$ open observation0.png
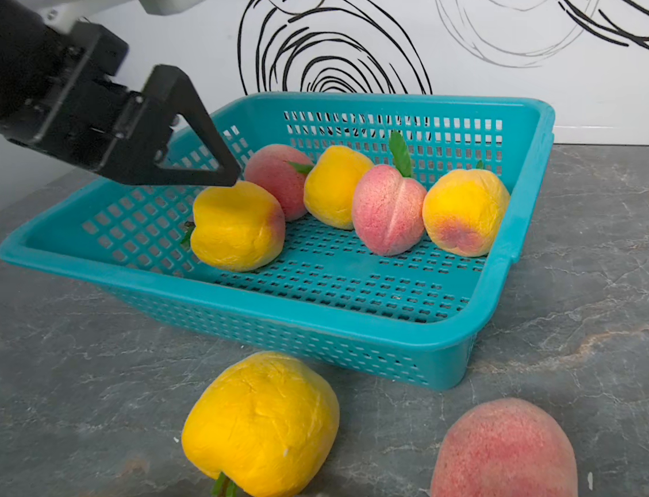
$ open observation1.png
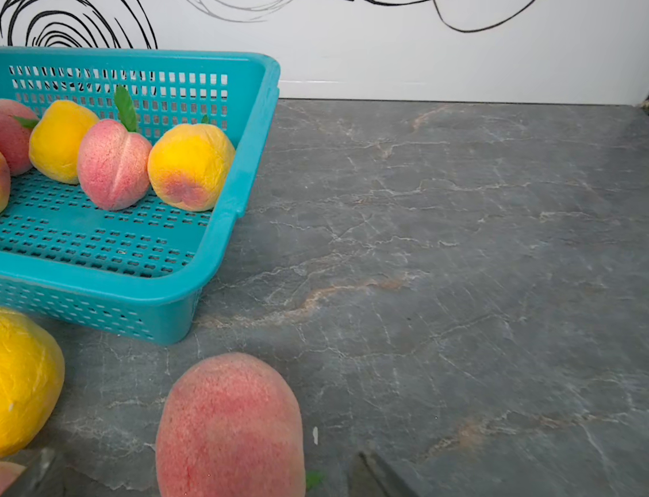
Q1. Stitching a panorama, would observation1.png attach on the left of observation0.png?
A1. no

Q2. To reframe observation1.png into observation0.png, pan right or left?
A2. left

